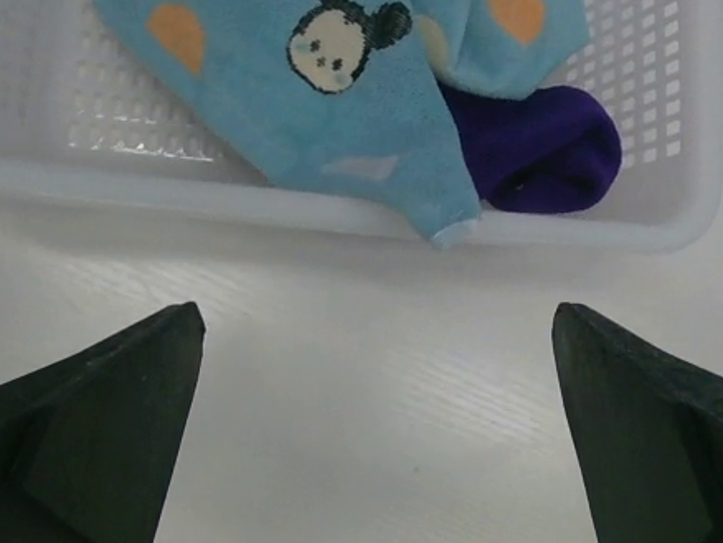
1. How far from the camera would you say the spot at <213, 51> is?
11.5 inches.
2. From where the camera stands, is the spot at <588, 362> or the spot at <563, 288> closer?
The spot at <588, 362>.
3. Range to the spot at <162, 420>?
5.1 inches.
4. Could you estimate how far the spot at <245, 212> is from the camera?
9.5 inches.
